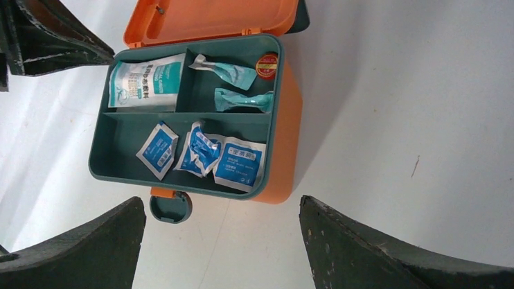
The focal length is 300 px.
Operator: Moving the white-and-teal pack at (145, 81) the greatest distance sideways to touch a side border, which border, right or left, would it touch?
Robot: Right
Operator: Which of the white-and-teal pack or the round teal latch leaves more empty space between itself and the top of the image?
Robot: The round teal latch
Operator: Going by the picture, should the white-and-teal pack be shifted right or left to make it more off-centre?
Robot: Left
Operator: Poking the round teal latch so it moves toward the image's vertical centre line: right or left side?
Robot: Left
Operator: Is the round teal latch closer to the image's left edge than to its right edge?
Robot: Yes
